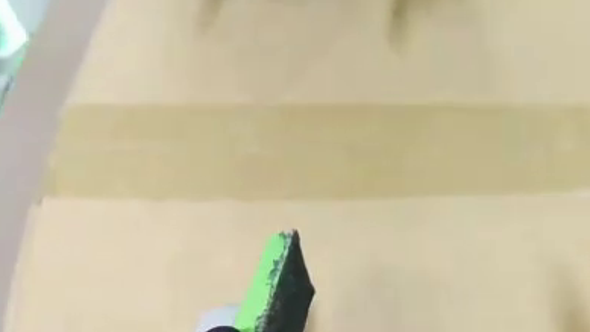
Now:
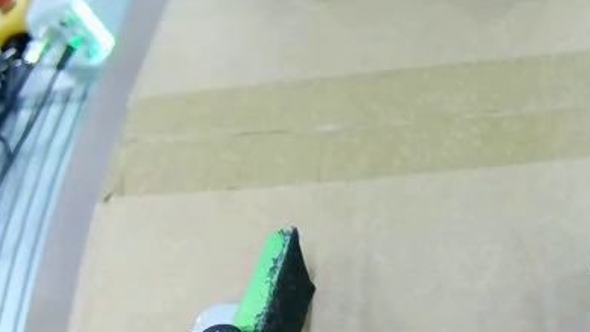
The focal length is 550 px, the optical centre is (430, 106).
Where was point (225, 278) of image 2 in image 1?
[157, 283]
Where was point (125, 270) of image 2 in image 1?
[61, 270]
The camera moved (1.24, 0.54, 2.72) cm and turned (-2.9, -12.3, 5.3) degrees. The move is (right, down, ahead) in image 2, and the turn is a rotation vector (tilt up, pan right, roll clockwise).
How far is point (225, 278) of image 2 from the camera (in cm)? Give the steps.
Match in image 1: (157, 283)
Lens distortion: too large to triangulate
Estimated depth ≈ 14.8 cm
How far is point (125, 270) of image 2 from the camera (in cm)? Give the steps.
Match in image 1: (61, 270)
Lens distortion: too large to triangulate
Estimated depth ≈ 15.4 cm
